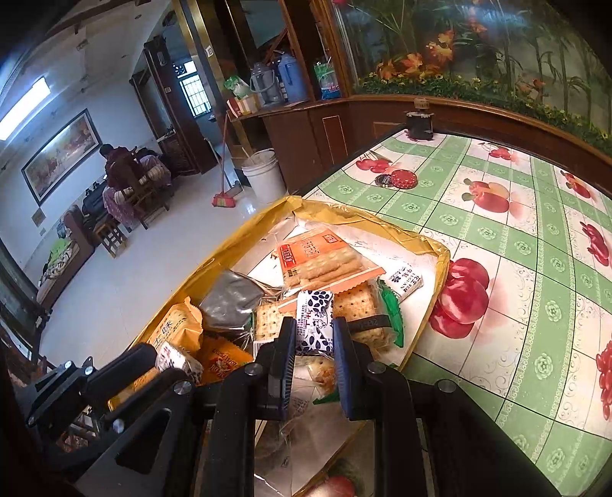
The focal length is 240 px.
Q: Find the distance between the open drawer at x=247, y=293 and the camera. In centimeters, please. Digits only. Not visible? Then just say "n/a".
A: n/a
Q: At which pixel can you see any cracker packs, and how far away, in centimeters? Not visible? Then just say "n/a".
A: x=359, y=306, 14.9 cm
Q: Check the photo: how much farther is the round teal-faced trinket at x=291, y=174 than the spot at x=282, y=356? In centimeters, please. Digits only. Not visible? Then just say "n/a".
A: n/a
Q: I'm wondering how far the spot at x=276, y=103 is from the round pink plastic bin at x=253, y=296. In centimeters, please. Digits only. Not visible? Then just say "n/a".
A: n/a
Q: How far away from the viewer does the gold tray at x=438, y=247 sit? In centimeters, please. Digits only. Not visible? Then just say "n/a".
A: 16.8
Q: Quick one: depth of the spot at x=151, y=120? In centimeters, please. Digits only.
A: 306.9
